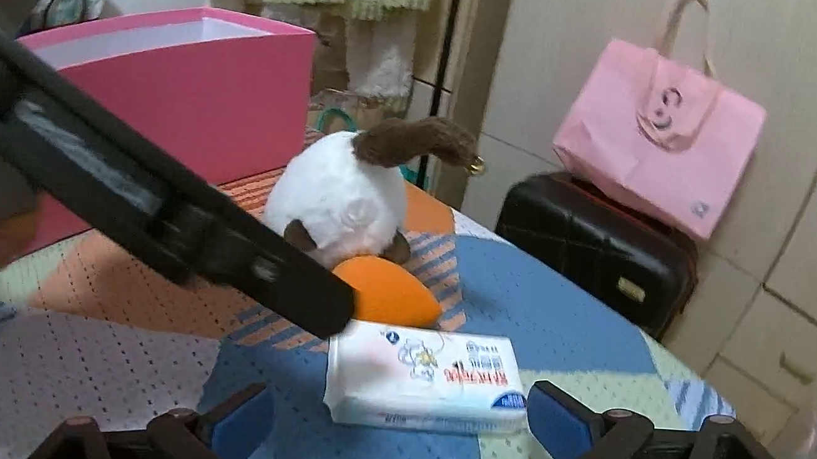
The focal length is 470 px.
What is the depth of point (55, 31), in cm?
28.9
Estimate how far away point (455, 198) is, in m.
1.156
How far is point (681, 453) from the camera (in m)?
0.074
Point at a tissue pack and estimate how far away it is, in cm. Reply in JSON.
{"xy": [425, 380], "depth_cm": 18.0}
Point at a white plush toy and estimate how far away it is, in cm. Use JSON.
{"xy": [338, 209], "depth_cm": 20.6}
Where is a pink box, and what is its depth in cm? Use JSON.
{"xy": [188, 103], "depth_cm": 26.0}
